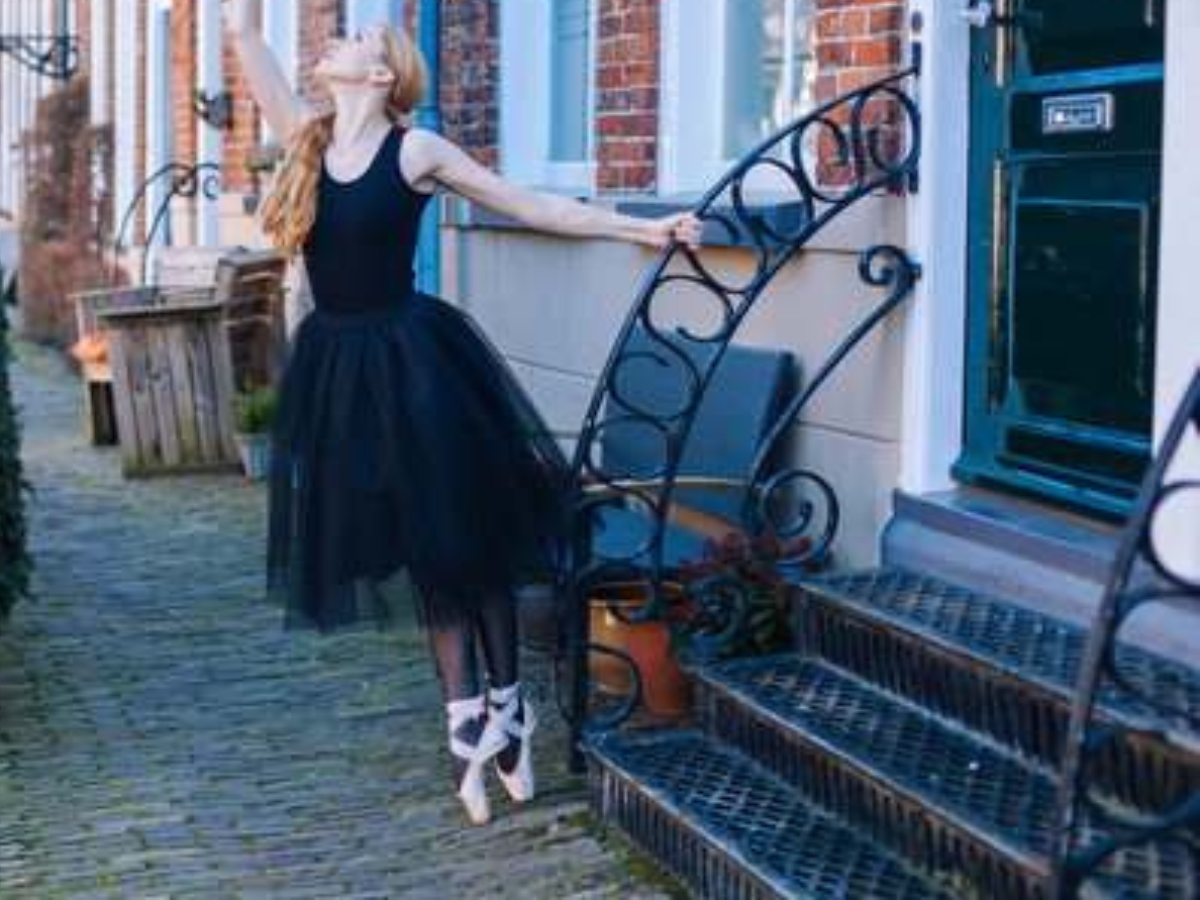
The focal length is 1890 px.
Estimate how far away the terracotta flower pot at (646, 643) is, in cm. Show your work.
Opposite edges: (605, 585), (665, 721)
Physical size ≈ 38.5 cm
Apparent size = √((665 − 605)² + (721 − 585)²) = 149 px
Depth = focal length × physical size / apparent size = 1890 × 38.5 / 149 = 488.4 cm
